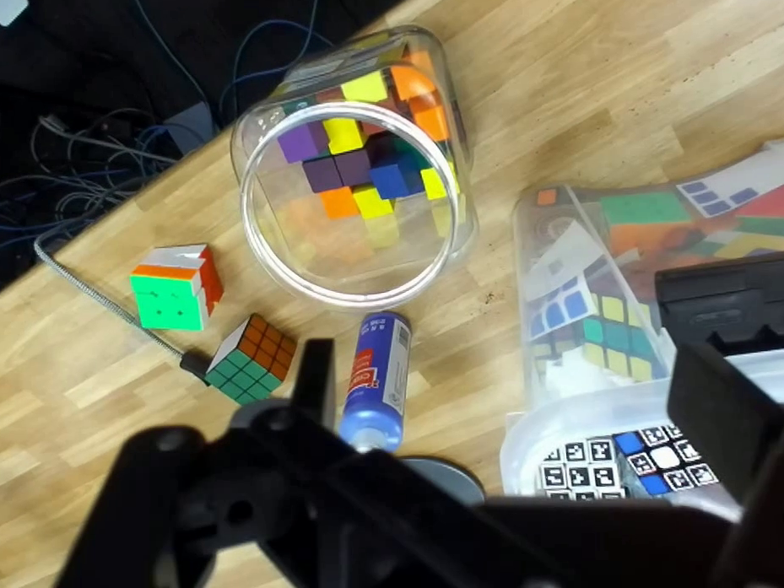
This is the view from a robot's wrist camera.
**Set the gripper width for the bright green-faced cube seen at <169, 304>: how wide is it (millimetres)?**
It's about 57 millimetres across.

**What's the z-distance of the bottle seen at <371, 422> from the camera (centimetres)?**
The depth is 47.2 centimetres.

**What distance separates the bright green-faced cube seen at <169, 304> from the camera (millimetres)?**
Around 539 millimetres.

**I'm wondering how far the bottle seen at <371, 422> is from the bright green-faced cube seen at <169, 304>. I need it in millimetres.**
About 210 millimetres apart.

